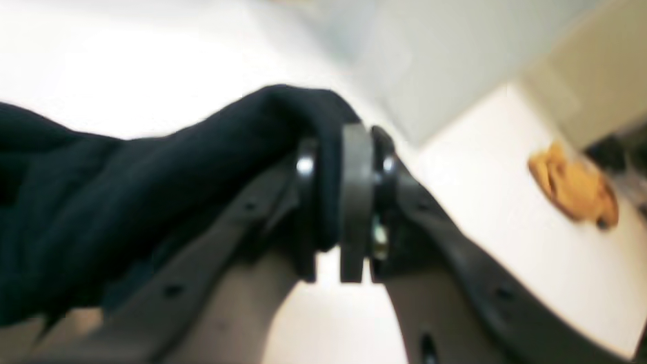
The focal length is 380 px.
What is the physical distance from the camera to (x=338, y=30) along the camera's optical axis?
604 millimetres

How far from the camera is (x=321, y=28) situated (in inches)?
24.38

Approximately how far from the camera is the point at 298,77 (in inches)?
20.23

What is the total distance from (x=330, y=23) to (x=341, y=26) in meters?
0.02

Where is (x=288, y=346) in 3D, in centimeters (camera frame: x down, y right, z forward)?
(13.1, -2.7, 30.4)

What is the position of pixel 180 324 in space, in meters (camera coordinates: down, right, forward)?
(0.021, -0.021, 0.056)

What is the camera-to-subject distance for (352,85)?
568 mm

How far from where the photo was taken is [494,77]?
47.1 centimetres

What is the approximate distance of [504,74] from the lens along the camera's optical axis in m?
0.46

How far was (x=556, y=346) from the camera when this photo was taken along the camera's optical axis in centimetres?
5.1

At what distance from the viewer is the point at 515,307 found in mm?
59

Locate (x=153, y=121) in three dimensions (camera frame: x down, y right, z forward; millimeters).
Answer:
(-57, -158, 355)

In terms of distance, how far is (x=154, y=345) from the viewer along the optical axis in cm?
5.3
